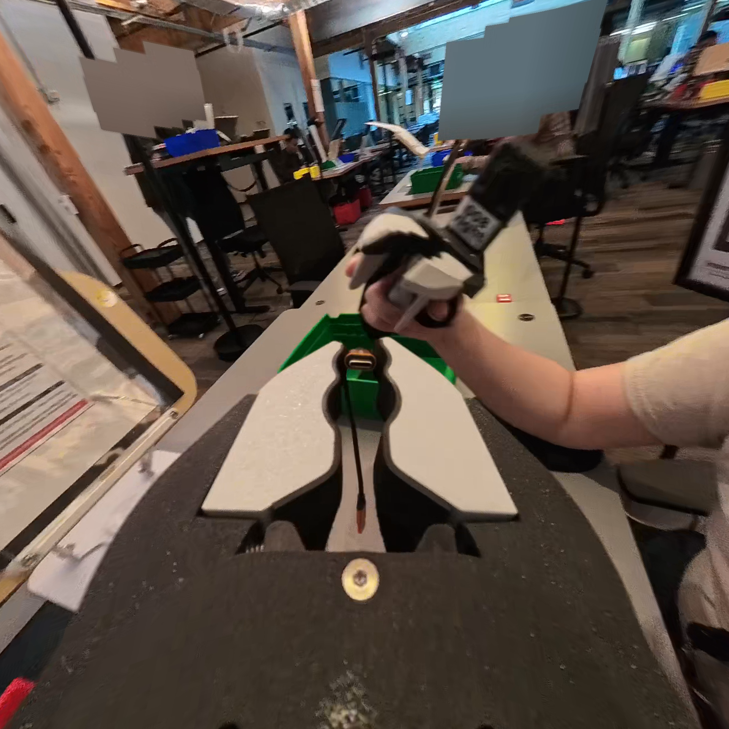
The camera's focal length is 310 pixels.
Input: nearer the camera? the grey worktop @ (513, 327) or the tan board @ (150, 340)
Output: tan board
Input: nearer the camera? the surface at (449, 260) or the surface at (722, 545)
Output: surface at (449, 260)
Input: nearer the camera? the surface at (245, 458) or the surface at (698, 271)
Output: surface at (245, 458)
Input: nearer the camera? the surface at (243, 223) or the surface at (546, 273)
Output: surface at (546, 273)
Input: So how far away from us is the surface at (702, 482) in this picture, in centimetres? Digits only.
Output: 46
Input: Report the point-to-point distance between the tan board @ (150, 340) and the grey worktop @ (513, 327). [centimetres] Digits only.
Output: 70
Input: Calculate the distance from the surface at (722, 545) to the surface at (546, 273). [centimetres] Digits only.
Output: 243
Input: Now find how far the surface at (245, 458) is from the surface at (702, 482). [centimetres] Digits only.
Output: 68
